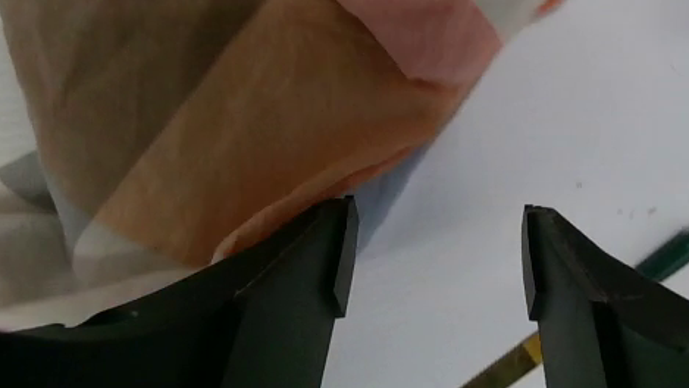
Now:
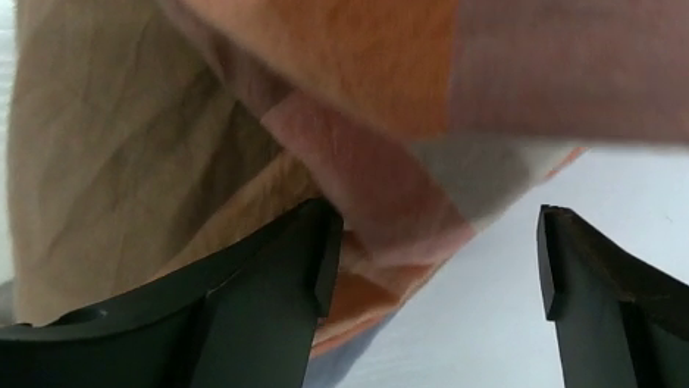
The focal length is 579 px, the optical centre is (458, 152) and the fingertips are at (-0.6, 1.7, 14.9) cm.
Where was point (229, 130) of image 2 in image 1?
out of view
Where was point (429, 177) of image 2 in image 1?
out of view
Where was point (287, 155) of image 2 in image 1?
out of view
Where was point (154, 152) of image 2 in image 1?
out of view
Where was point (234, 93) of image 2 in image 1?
out of view
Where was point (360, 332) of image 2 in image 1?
[399, 162]
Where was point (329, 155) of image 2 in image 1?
out of view
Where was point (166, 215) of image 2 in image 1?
[179, 46]
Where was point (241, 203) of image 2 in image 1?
[256, 30]
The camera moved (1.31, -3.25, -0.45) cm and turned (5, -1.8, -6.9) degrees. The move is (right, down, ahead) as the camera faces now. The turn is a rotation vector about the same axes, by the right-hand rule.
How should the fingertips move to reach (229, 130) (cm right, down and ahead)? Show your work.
Match in image 1: out of view, so can't triangulate
Estimated depth ≈ 13.4 cm
Right of the camera = (x − centre x) × depth ÷ focal length = (229 − 458) × 13.4 ÷ 579 = -5.3 cm
Down from the camera = (y − centre y) × depth ÷ focal length = (130 − 152) × 13.4 ÷ 579 = -0.5 cm
From the fingertips = (right, down, depth) − fingertips = (-5.3, -0.5, 13.4) − (-0.6, 1.7, 14.9) = (-4.7, -2.2, -1.5) cm
Between the fingers? no
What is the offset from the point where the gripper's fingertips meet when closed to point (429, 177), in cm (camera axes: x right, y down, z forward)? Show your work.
Match in image 1: out of view, so can't triangulate
Estimated depth ≈ 14.0 cm
Right of the camera = (x − centre x) × depth ÷ focal length = (429 − 458) × 14.0 ÷ 579 = -0.7 cm
Down from the camera = (y − centre y) × depth ÷ focal length = (177 − 152) × 14.0 ÷ 579 = 0.6 cm
From the fingertips = (right, down, depth) − fingertips = (-0.7, 0.6, 14.0) − (-0.6, 1.7, 14.9) = (-0.1, -1.1, -0.9) cm
Between the fingers? maybe
